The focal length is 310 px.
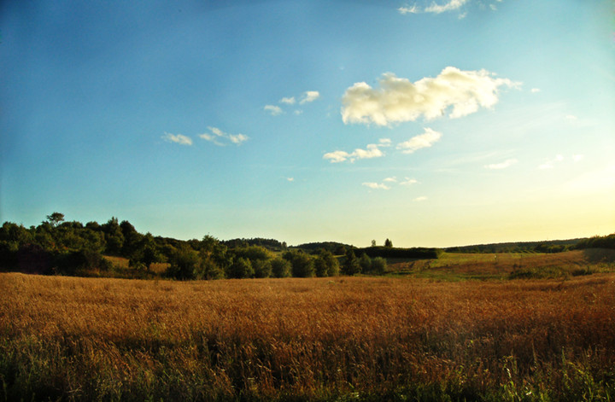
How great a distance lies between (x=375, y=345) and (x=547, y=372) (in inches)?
91.1

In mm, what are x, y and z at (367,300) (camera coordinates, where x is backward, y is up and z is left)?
(-11273, -3669, -2211)

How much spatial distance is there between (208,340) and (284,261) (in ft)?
197

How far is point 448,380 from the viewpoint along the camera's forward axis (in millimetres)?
3959

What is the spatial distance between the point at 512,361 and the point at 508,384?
0.81 meters

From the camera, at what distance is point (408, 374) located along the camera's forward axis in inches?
164

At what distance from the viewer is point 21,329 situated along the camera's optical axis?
267 inches

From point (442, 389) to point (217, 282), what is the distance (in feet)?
85.9

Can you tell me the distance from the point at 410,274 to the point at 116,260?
175 feet

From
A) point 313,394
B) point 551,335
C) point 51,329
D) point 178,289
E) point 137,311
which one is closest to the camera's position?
point 313,394

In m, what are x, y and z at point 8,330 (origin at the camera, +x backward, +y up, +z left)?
(-6.77, -2.86, 6.58)

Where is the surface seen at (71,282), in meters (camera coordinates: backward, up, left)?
(-18.94, -5.00, 14.57)

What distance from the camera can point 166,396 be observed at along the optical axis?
3.96 metres

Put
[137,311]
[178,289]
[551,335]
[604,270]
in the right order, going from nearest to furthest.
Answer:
[551,335] → [137,311] → [178,289] → [604,270]

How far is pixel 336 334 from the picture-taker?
5.76m

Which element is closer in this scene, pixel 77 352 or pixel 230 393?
pixel 230 393

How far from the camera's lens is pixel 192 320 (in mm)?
7227

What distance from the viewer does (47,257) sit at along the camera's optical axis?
1842 inches

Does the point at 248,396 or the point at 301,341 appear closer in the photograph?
the point at 248,396

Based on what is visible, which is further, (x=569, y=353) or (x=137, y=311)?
(x=137, y=311)

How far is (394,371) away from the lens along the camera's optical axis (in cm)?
436

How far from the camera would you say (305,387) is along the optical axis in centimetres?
408

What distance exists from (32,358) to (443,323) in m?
7.29
